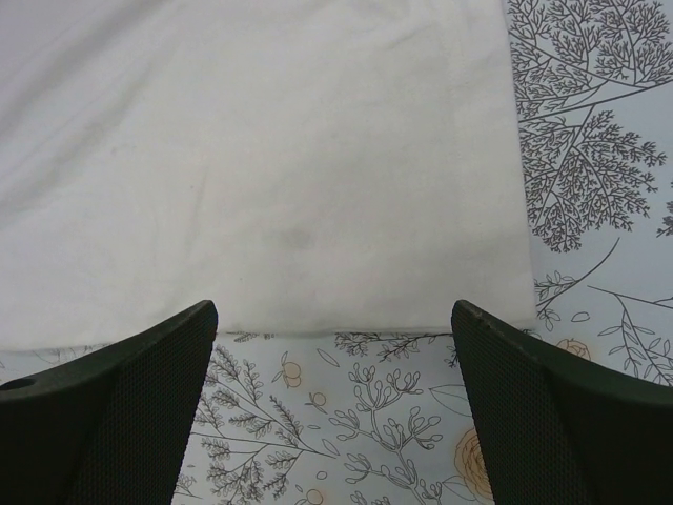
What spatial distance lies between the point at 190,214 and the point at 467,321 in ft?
0.52

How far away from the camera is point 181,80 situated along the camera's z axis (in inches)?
8.63

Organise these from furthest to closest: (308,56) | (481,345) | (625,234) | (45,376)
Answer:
1. (308,56)
2. (625,234)
3. (481,345)
4. (45,376)

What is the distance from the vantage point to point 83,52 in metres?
0.24

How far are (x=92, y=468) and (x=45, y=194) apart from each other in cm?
23.9

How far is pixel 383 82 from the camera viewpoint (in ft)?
0.61

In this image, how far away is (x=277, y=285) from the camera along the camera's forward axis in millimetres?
213

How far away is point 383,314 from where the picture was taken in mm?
197

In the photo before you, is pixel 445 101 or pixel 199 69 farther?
pixel 199 69

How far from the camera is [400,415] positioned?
19.9 cm

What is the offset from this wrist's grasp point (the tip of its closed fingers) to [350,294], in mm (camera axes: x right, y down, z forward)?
(8, -1, 52)

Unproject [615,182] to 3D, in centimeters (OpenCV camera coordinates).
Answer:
(11.2, -3.0, 16.4)

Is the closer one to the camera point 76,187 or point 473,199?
point 473,199

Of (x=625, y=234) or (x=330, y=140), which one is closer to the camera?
(x=625, y=234)

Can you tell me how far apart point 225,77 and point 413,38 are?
0.10 meters

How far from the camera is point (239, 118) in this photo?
211mm

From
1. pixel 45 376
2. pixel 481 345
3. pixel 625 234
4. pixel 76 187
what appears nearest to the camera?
pixel 45 376

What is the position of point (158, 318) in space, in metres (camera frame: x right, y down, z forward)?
(-0.103, 0.035, 0.237)

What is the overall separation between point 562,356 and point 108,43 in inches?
10.57

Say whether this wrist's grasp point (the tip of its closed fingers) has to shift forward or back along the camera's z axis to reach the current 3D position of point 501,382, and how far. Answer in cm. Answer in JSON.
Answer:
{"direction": "back", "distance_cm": 4.4}

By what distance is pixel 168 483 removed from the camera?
108mm

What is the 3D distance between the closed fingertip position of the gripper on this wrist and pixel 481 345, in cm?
5.3

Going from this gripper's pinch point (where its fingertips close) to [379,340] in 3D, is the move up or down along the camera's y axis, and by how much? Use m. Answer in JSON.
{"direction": "down", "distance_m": 0.021}

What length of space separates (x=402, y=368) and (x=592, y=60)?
153 millimetres

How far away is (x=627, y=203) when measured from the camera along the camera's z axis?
16.3 centimetres

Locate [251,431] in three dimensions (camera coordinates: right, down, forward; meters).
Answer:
(-0.047, 0.096, 0.225)

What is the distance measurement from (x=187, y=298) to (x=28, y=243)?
12.4 centimetres
